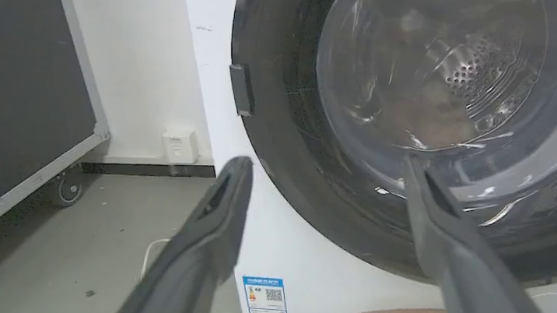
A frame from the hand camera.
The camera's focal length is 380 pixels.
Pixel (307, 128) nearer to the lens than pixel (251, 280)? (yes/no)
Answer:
Yes.
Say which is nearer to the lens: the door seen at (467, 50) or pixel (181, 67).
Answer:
The door seen at (467, 50).
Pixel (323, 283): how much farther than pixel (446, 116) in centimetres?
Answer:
13 centimeters.
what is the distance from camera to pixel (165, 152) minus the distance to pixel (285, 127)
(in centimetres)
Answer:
80 centimeters.
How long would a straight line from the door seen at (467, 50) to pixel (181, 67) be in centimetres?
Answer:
86 centimeters.
